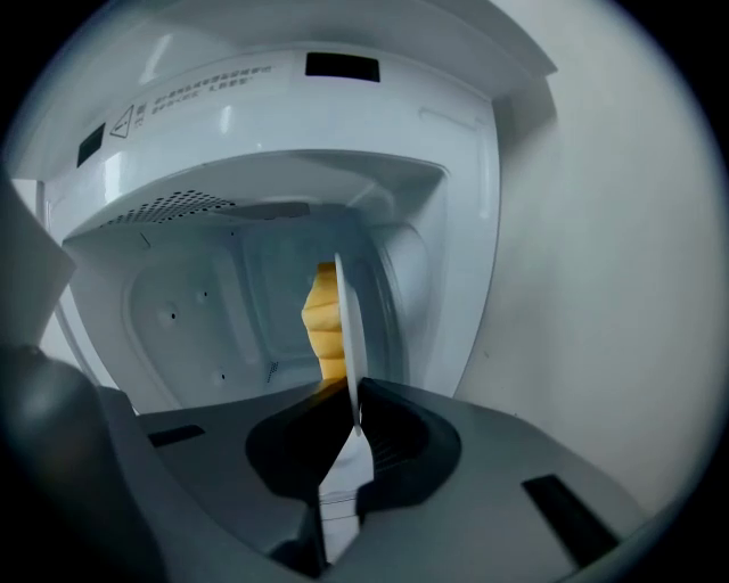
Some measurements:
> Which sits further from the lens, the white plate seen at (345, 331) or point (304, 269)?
point (304, 269)
